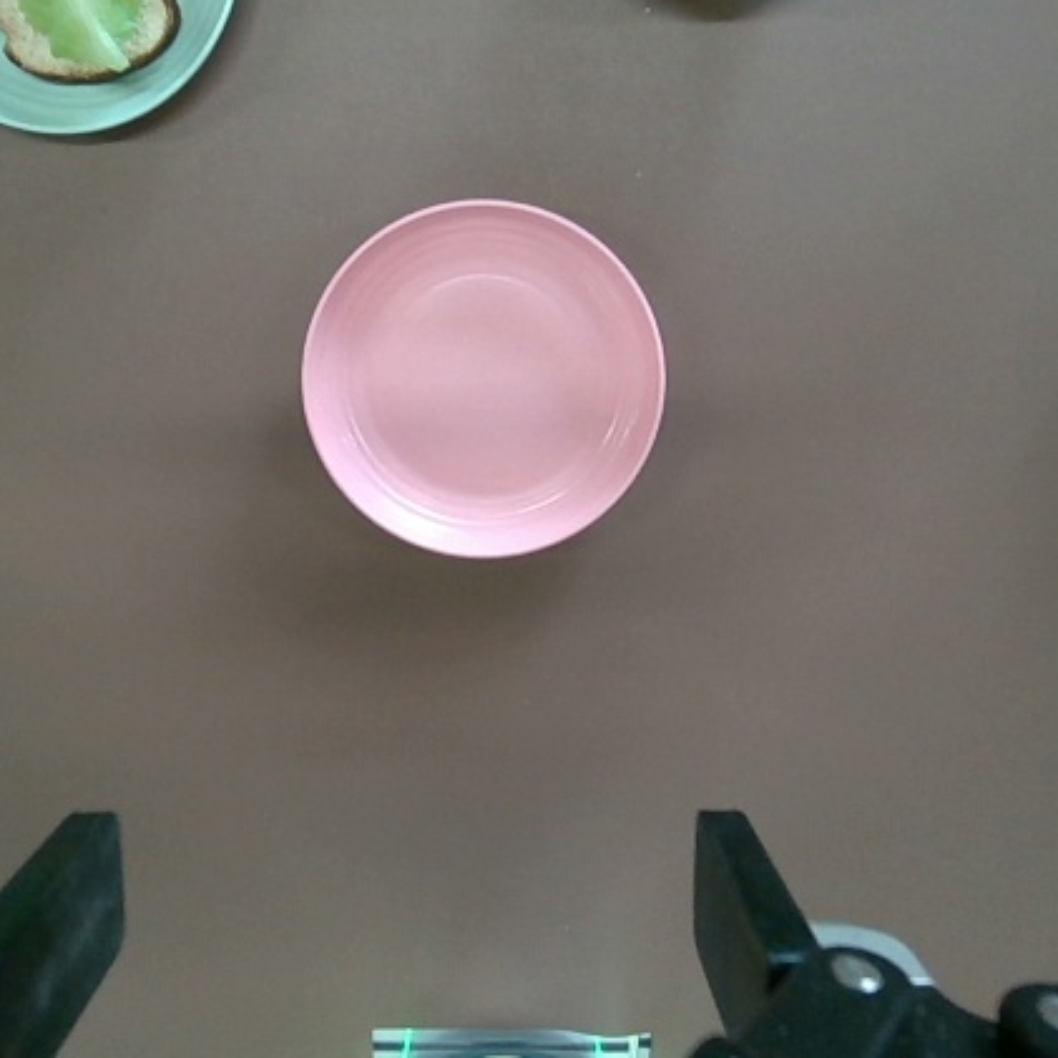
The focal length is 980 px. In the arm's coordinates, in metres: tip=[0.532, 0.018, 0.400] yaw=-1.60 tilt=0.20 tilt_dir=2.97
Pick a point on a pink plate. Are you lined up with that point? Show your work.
Pink plate: pixel (483, 365)
Spot straight below the gripper: (474, 372)
Offset right in the image: about 0.006 m
Offset up in the image: about 0.004 m
Image right, in the arm's axes = (cos(yaw), sin(yaw)) = (cos(-1.60), sin(-1.60)) = (-0.029, -1.000)
Image up, in the arm's axes = (-sin(yaw), cos(yaw)) = (1.000, -0.029)
Move = offset right * image right + offset up * image up = 0.006 * (-0.029, -1.000) + 0.004 * (1.000, -0.029) = (0.004, -0.006) m
Target = tip + move = (0.532, 0.018) + (0.004, -0.006) = (0.536, 0.012) m
Length of the move = sqrt(0.004^2 + (-0.006)^2) = 0.007 m
Lined up (within 0.02 m)? 0.007 < 0.02, so yes
